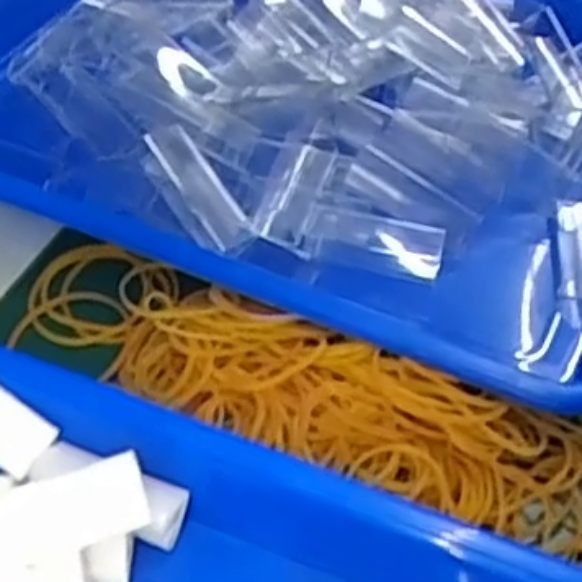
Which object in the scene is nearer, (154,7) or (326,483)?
(326,483)

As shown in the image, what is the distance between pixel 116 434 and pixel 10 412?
0.033 meters

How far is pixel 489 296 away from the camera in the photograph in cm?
38.0

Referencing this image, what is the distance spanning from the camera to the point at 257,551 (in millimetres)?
291

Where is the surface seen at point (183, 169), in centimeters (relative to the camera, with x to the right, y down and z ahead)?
(-4.0, -4.6, 36.7)

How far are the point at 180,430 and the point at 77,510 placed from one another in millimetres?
38

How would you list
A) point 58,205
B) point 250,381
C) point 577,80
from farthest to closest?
point 577,80, point 58,205, point 250,381

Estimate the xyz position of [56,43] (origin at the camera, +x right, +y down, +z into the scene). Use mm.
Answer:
(-106, -112, 437)

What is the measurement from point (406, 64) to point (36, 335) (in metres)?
0.187

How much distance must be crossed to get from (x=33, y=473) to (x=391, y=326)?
0.393 feet

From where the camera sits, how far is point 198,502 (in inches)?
11.63

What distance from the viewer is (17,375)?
0.305m

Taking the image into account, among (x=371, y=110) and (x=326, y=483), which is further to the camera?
(x=371, y=110)

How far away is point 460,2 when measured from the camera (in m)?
0.429

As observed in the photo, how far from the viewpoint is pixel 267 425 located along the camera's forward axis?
30.6 centimetres

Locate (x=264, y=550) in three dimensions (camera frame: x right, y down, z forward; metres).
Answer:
(-0.008, 0.077, 0.291)

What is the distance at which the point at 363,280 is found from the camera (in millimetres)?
372

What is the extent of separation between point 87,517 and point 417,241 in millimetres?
164

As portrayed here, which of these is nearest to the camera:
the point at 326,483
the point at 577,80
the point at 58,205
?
the point at 326,483

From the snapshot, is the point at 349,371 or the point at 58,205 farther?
the point at 58,205

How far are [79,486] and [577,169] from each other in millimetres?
242

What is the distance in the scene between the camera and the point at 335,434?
30.0 cm

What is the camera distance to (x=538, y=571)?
26.4cm
